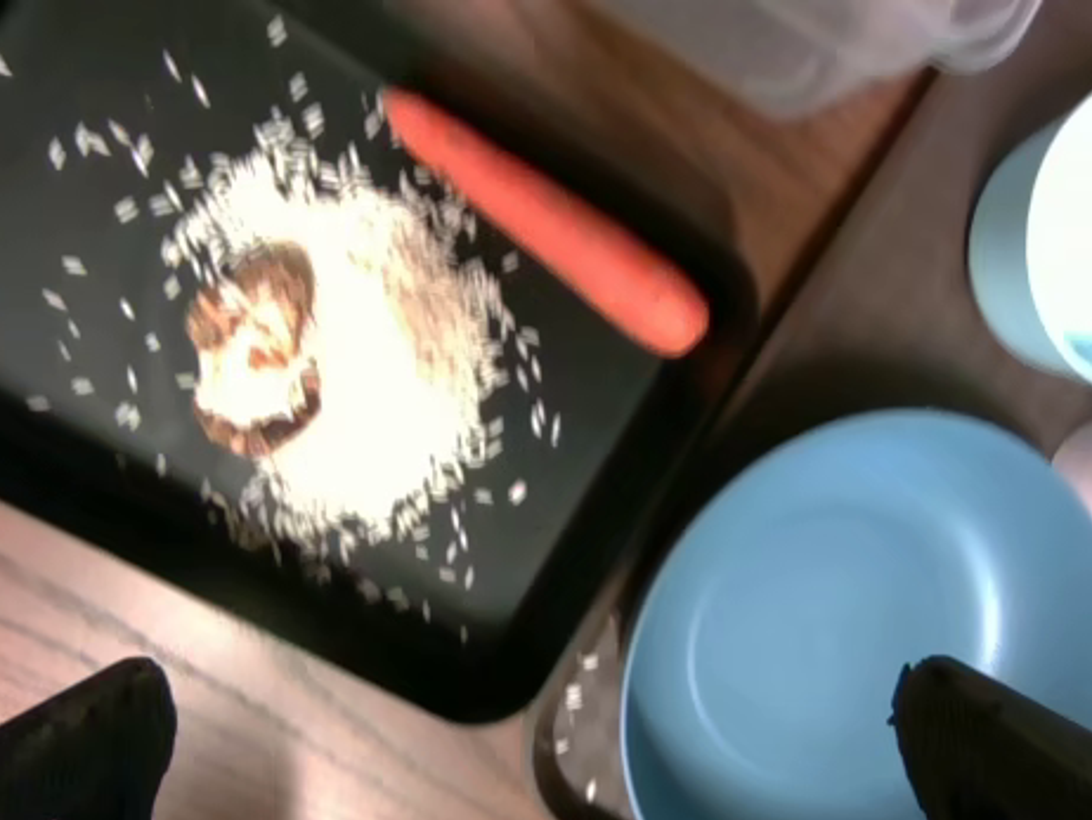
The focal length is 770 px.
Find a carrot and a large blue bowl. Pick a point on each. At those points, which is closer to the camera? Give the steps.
Carrot: pixel (620, 275), depth ≈ 26.4 cm
Large blue bowl: pixel (894, 547), depth ≈ 32.3 cm
Compare the depths: 26.4 < 32.3
Closer: carrot
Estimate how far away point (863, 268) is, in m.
0.309
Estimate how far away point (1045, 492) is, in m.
0.284
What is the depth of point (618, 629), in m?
0.301
